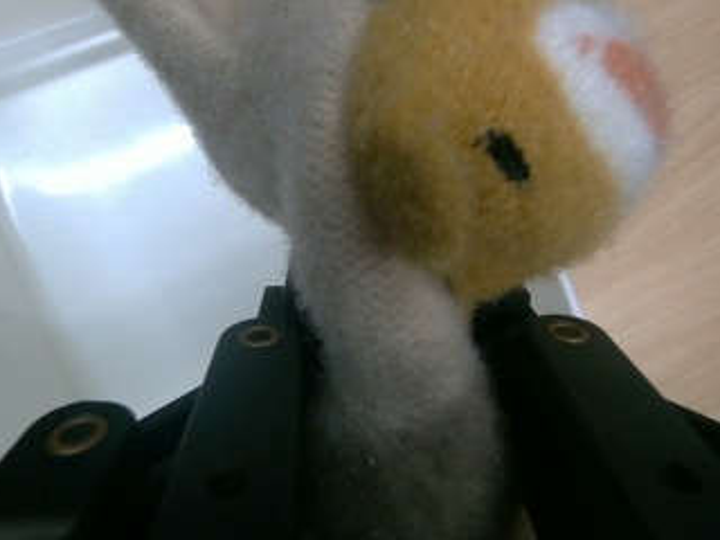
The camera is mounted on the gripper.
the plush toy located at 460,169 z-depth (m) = 0.07
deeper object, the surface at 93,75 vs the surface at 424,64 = surface at 93,75
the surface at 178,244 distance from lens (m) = 0.24
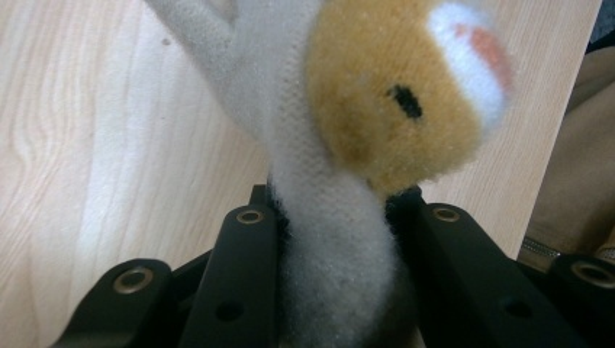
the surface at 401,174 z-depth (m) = 0.07
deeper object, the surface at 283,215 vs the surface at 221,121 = surface at 221,121
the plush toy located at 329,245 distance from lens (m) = 0.07
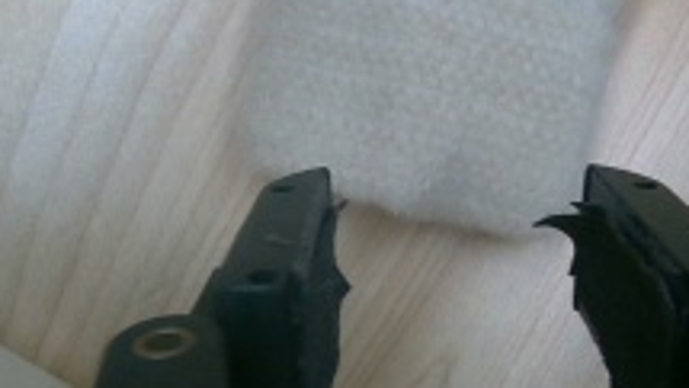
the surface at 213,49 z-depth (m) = 0.16
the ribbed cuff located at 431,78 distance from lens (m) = 0.16
